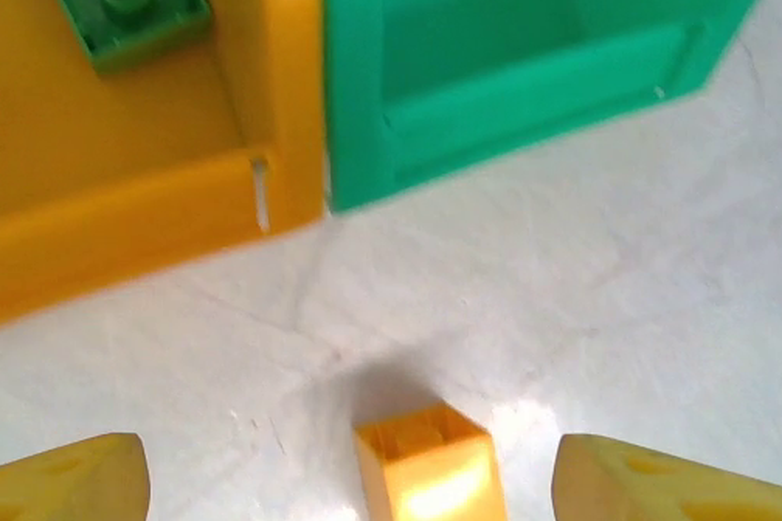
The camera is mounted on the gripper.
planar end effector move to the brick located at (429, 498)	0.8 inches right, 2.4 inches down
forward TCP travel left to the brick located at (429, 498)	1.8 inches
